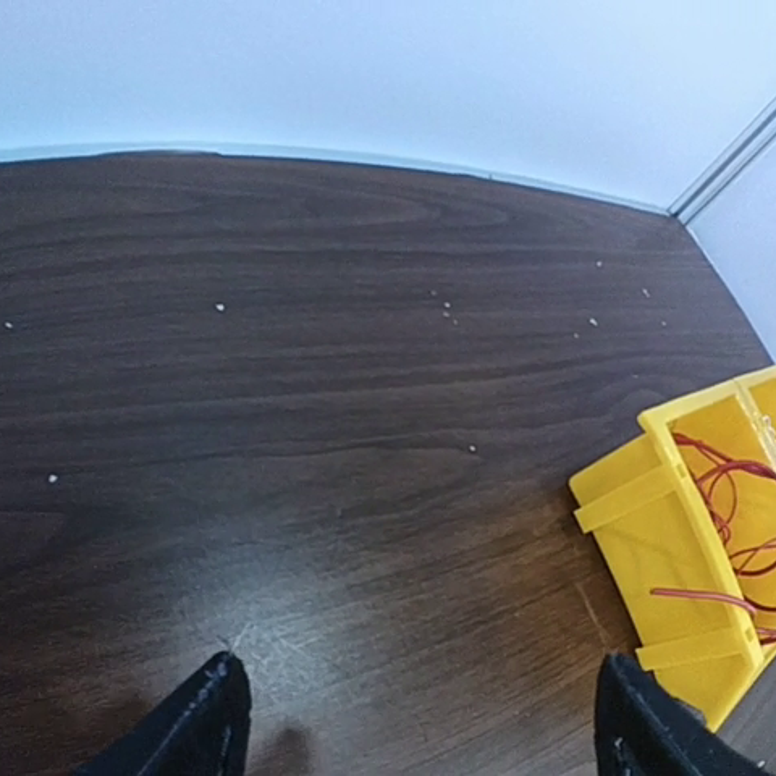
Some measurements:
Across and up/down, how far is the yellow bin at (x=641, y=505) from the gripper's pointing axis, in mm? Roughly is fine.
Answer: right 112 mm, down 67 mm
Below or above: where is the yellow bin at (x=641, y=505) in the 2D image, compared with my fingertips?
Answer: above
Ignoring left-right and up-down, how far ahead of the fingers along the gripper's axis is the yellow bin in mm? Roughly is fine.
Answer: 152 mm
